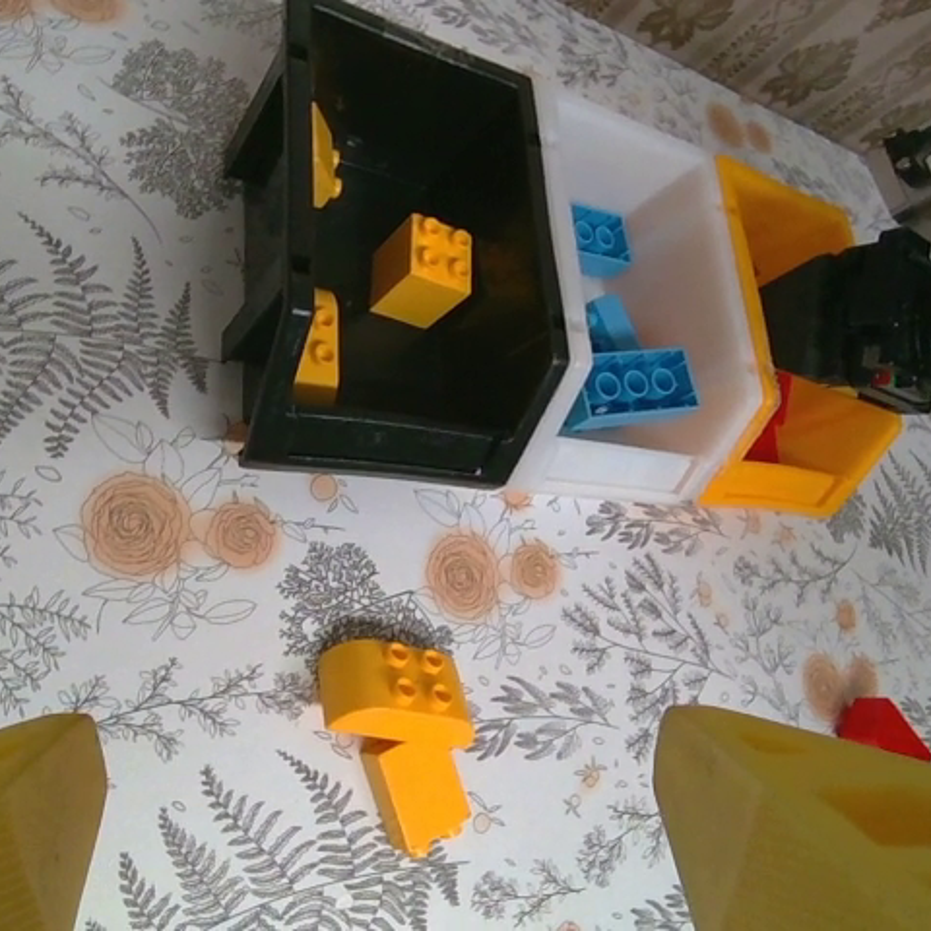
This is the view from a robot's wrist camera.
Getting the black bin at (443, 402) to the orange bin at (834, 435) means moving it which way on screen, right or left?
Answer: right
Relative to where the white bin at (606, 163) is in the frame, is the orange bin at (834, 435) up or down?
Answer: down
which direction should the gripper slide sideways so it gets closer to the white bin at (606, 163)?
Answer: right
On the screen, which way vertically is the yellow brick at (421, 266) from the orange bin at (834, 435)? Up or down?
Answer: up
So in this shot, is the yellow brick at (421, 266) right or left of the orange bin at (834, 435)?
Answer: left
To place the black bin at (443, 402) at the white bin at (606, 163), would a person move it down or up in the picture?
Answer: up
